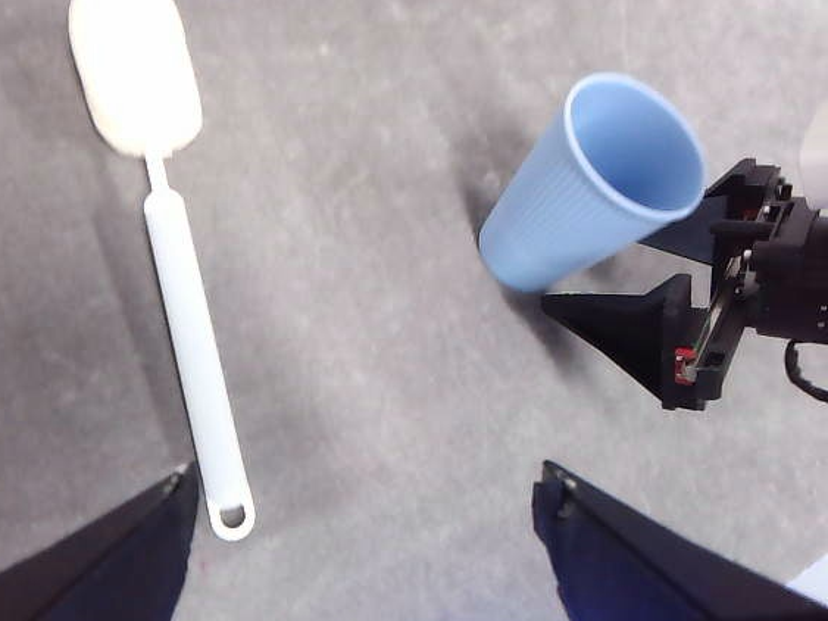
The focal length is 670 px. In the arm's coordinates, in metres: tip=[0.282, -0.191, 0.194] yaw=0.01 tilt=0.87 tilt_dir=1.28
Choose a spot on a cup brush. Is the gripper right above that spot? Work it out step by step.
Cup brush: at (181, 293)
Where the gripper would land: (229, 595)
Offset right in the image ≈ -0.038 m
Offset up in the image ≈ 0.128 m
Image right, in the arm's axes = (cos(yaw), sin(yaw)) = (cos(0.01), sin(0.01)) = (1.000, 0.010)
Image up, in the arm's axes = (-sin(yaw), cos(yaw)) = (-0.010, 1.000)
Move = offset right · image right + offset up · image up = -0.038 · (1.000, 0.010) + 0.128 · (-0.010, 1.000) = (-0.039, 0.128) m
Target = tip + move = (0.282, -0.191) + (-0.039, 0.128) = (0.243, -0.063) m
Distance to move = √((-0.039)² + 0.128²) = 0.134 m
Lined up (within 0.02 m)? 0.134 ≥ 0.02, so no
